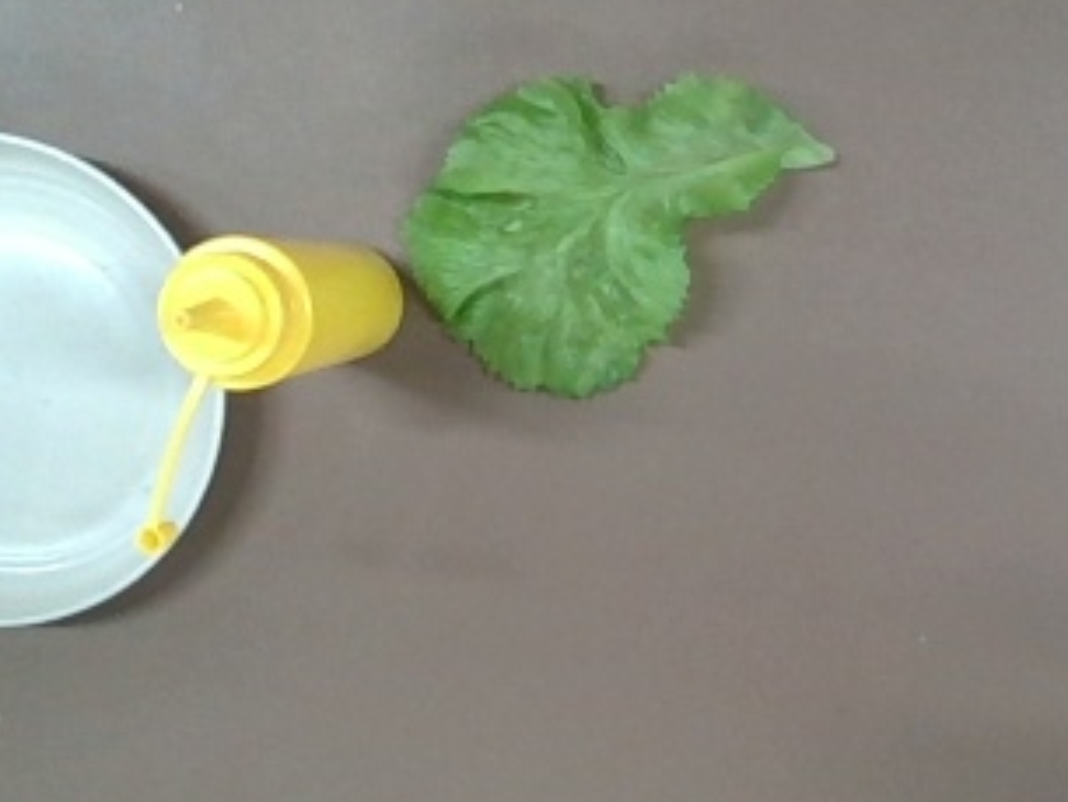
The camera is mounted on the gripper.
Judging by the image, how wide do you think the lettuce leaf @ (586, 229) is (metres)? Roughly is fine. 0.14 m
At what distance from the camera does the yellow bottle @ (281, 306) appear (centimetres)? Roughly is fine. 41 cm
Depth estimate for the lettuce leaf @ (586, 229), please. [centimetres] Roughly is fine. 54 cm
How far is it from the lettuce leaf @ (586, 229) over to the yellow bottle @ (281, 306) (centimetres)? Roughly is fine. 15 cm
